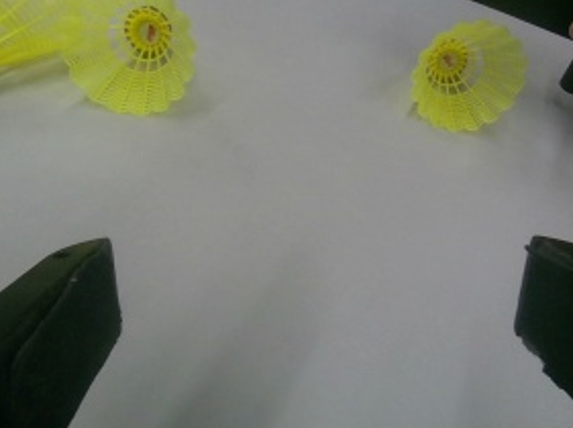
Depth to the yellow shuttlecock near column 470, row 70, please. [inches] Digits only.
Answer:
11.0
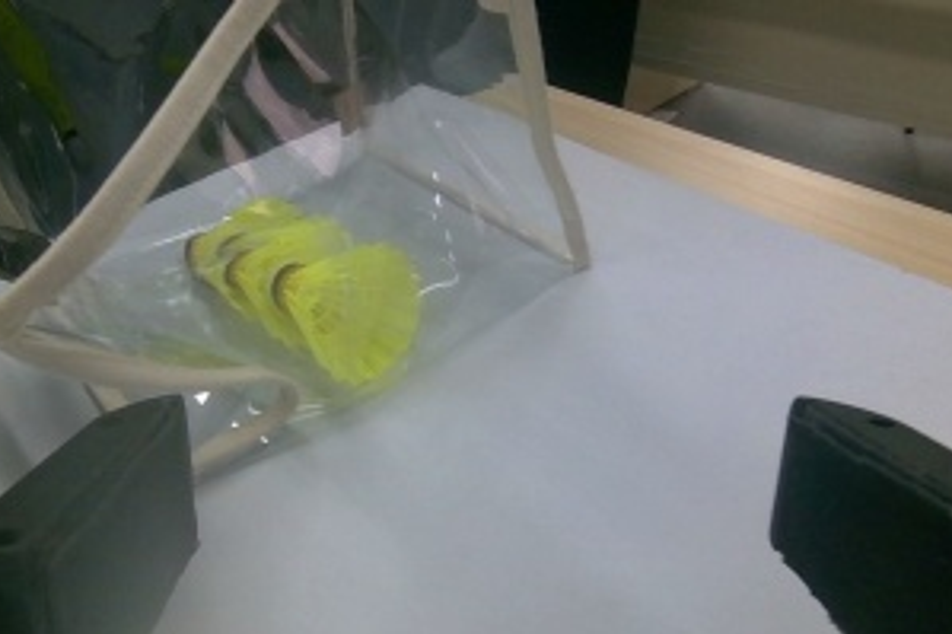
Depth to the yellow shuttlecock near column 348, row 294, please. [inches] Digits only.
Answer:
12.5
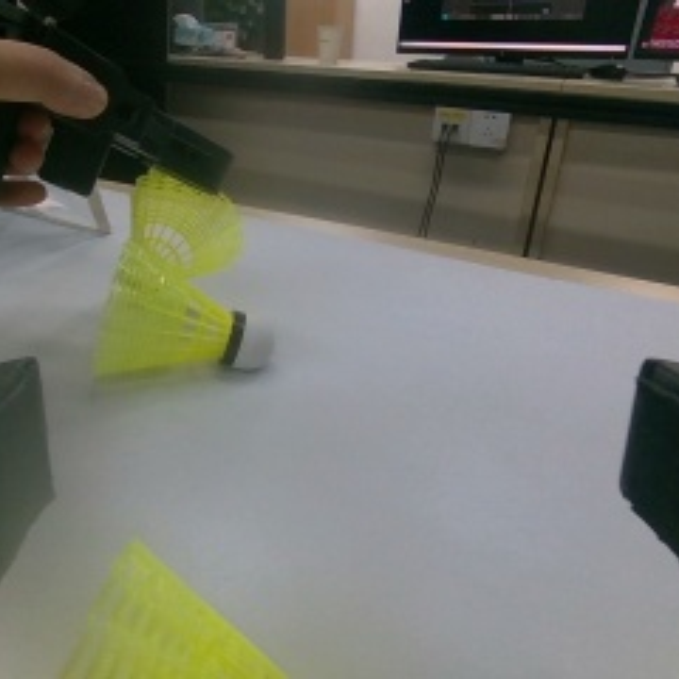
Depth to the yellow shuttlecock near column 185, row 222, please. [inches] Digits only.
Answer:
12.0
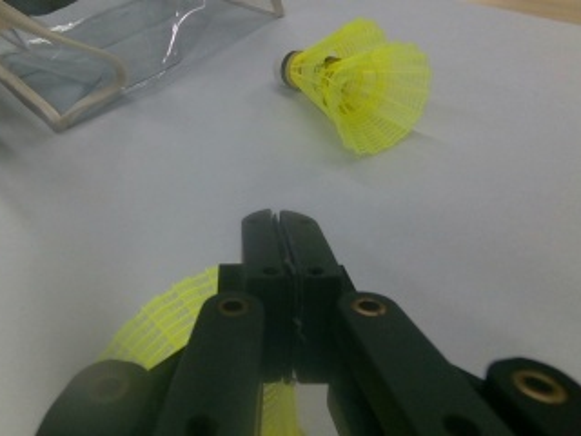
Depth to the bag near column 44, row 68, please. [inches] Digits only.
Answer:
15.0
